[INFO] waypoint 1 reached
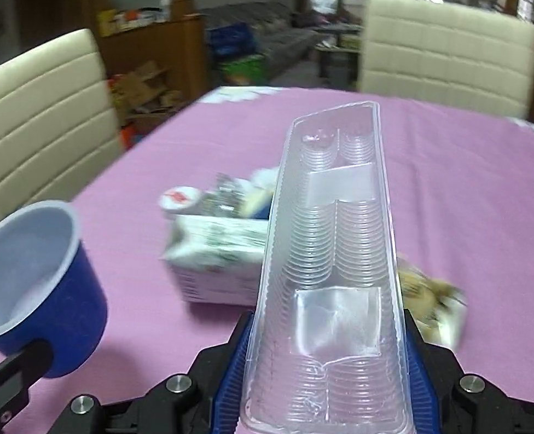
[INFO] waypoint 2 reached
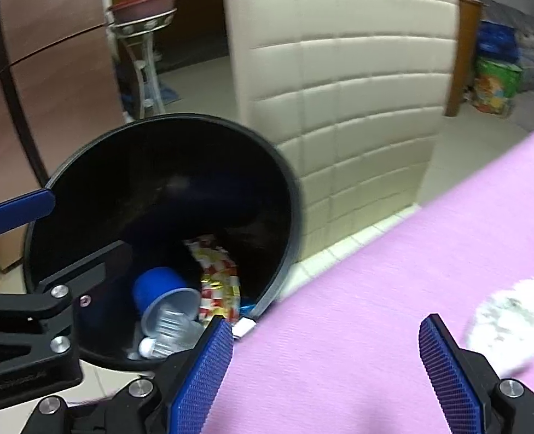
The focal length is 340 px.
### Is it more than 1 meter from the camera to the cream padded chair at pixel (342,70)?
No.

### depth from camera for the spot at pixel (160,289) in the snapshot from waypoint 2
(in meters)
0.370

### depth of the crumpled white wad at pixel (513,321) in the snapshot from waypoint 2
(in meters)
0.142

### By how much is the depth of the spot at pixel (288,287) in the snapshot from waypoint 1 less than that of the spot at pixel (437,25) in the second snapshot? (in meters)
0.290

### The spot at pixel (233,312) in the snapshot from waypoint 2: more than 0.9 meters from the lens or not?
No.

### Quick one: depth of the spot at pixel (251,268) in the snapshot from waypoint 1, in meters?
0.185

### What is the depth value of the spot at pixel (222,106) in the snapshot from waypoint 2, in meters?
2.236

